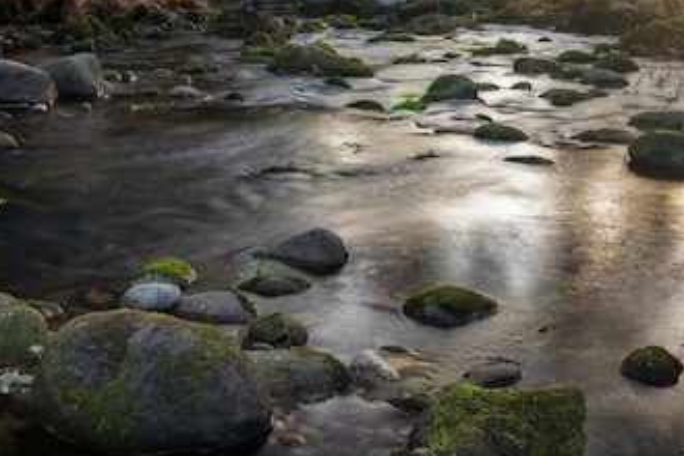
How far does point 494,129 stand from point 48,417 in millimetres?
9894

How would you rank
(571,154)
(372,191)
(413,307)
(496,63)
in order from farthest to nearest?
(496,63), (571,154), (372,191), (413,307)

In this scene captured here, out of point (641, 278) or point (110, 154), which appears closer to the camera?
point (641, 278)

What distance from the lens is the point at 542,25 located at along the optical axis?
99.1ft

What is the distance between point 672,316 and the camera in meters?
7.14

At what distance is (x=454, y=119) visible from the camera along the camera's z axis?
49.9 ft

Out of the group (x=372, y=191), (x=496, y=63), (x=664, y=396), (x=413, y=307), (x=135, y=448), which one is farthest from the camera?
(x=496, y=63)

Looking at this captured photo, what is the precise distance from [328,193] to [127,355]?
589cm

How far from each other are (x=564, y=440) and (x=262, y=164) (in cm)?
789

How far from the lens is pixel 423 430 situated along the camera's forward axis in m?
4.74

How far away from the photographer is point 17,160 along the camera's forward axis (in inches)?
446

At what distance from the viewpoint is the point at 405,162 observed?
484 inches

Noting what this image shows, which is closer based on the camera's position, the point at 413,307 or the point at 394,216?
the point at 413,307

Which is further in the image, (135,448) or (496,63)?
(496,63)

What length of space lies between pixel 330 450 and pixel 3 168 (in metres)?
7.43

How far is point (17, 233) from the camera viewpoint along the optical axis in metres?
8.55

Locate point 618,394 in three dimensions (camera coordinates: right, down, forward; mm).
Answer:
(1650, 998, 5776)

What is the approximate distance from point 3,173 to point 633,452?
808 centimetres

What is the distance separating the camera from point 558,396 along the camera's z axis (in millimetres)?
4829

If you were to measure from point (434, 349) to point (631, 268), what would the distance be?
275 centimetres

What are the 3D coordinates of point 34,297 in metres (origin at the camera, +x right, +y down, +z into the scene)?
(-2.34, 0.53, 7.00)

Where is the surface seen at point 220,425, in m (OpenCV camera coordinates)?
(-0.63, 1.03, 4.85)

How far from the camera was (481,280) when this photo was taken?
7851 mm
